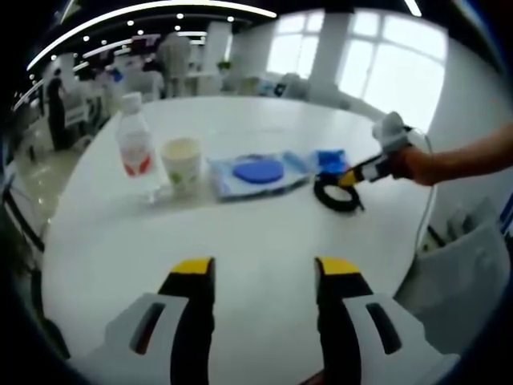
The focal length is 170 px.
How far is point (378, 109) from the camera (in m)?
1.815
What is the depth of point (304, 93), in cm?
209.4
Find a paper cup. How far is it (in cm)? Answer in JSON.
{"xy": [180, 154], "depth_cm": 22.7}
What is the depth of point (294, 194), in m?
0.317
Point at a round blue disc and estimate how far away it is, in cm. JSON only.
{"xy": [262, 172], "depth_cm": 33.0}
